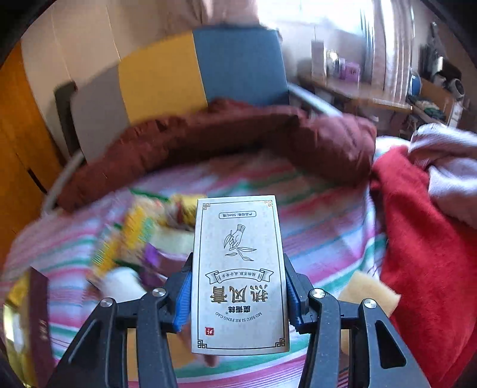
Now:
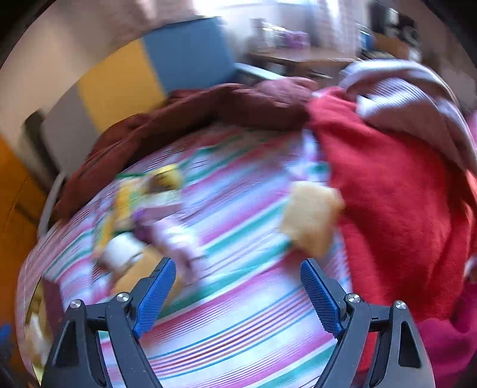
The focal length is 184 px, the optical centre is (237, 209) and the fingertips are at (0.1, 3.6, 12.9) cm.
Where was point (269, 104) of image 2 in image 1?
[336, 150]
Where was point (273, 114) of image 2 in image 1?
[336, 164]
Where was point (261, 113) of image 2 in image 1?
[322, 157]
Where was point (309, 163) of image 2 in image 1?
[368, 239]
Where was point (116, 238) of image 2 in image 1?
[119, 270]
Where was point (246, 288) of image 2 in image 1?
[268, 374]
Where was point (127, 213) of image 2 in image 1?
[136, 244]
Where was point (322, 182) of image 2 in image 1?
[378, 269]
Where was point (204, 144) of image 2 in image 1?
[246, 176]
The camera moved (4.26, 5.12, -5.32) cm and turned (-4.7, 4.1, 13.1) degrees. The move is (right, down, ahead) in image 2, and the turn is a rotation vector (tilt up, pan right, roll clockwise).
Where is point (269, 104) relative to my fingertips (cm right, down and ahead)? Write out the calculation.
Same point in image 1: (336, 150)
Lens distortion: too large to triangulate
Depth: about 26.3 cm
Right of the camera: about 5.2 cm
Down from the camera: about -17.3 cm
From the fingertips = (right, down, depth) - fingertips = (5.2, -17.3, 26.3) - (0.1, 3.6, 12.9) = (5.1, -20.9, 13.4) cm
Between the fingers? no
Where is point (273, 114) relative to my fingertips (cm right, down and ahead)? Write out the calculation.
Same point in image 1: (336, 164)
Lens distortion: too large to triangulate
Depth: about 27.7 cm
Right of the camera: about 6.0 cm
Down from the camera: about -15.9 cm
From the fingertips = (right, down, depth) - fingertips = (6.0, -15.9, 27.7) - (0.1, 3.6, 12.9) = (5.9, -19.5, 14.8) cm
Between the fingers? no
